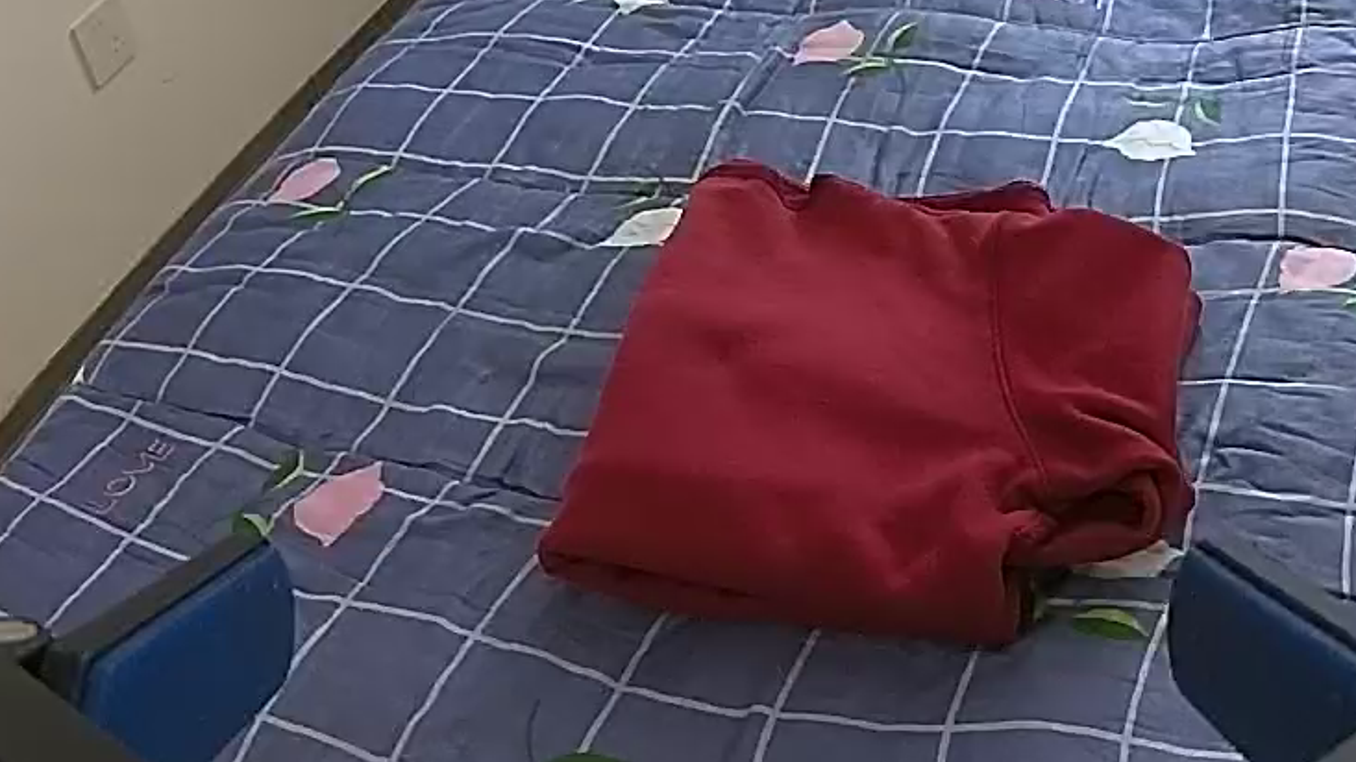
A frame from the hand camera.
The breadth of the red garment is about 243 mm.
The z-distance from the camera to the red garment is 580 mm.
